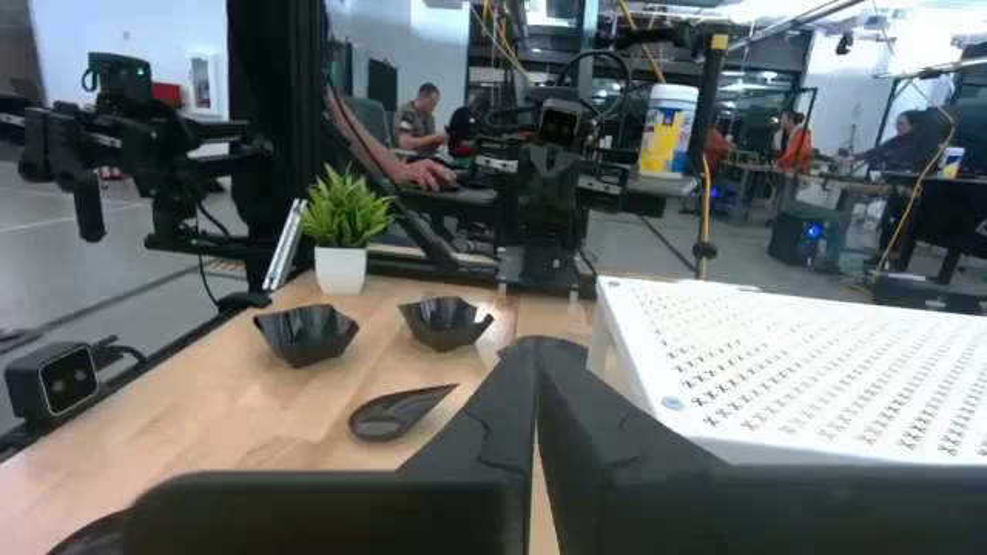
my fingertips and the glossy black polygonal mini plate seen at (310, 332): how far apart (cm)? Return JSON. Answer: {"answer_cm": 43.3}
